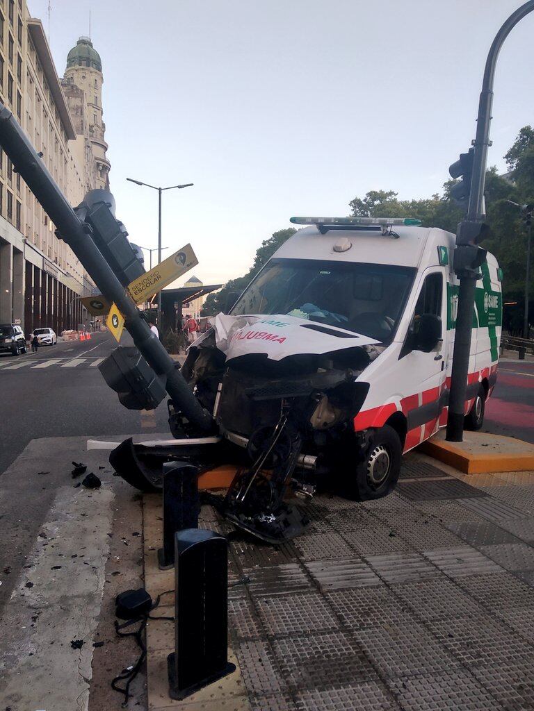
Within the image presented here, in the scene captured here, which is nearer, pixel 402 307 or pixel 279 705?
pixel 279 705

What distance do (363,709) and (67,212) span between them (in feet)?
12.6

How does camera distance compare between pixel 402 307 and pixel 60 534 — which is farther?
pixel 402 307

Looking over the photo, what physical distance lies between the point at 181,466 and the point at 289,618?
129 cm

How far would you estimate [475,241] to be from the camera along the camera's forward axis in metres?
7.05

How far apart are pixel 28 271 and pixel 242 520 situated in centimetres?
5055

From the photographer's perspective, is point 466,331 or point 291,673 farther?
point 466,331

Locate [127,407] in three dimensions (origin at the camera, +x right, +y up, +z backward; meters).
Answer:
(-1.24, -0.46, -5.24)

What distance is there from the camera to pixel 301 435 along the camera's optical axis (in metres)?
5.05

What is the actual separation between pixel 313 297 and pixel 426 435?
6.85 feet

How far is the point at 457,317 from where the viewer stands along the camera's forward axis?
712 cm

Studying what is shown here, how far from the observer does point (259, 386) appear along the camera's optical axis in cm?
515

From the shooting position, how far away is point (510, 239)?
123 feet

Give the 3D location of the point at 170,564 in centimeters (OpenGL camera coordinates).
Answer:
(-68, -147, -413)

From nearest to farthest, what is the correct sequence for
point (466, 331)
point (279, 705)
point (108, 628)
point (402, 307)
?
point (279, 705)
point (108, 628)
point (402, 307)
point (466, 331)

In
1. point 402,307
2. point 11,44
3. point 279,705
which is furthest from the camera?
point 11,44

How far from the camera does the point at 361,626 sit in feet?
11.2

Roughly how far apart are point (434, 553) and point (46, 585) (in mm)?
2799

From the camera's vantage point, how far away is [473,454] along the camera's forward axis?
684cm

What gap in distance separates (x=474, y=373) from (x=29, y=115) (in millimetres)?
51442

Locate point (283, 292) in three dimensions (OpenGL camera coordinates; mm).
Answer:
(181, 699, -6543)

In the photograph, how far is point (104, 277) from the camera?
474 cm

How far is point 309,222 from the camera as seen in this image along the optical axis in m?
6.92
